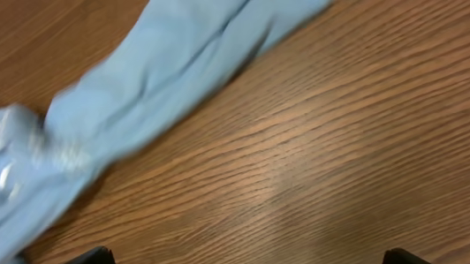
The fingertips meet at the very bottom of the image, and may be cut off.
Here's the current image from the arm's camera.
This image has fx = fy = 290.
The left/right displacement of the blue fabric located at (193, 39) relative to the tool tip is six centimetres left.
Along the gripper's pointing direction, the blue fabric located at (193, 39) lies ahead of the fingertips by twenty-five centimetres.
Relative to where the jaws point in the wrist view, the blue fabric located at (193, 39) is six centimetres up.
